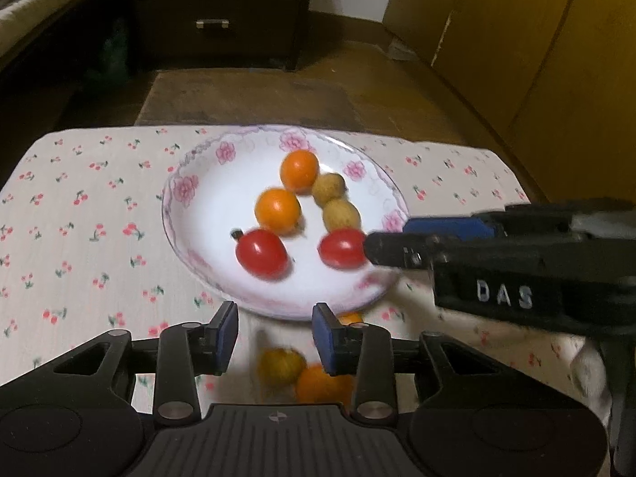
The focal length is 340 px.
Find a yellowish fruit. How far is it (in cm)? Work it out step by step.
Pixel: (281, 367)
Edges: (256, 368), (306, 368)
Size in pixels = 306 - 256 = 50 px
True size ~ 2.9 cm
Distance = focal length * true size / size in pixels = 340 * 2.9 / 50 = 19.7 cm
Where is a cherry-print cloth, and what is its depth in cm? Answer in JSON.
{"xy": [65, 217], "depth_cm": 24.4}
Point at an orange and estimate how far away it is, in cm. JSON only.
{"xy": [321, 385], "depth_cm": 17.0}
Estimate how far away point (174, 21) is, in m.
0.792
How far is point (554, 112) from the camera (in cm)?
54.2
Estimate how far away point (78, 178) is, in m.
0.273
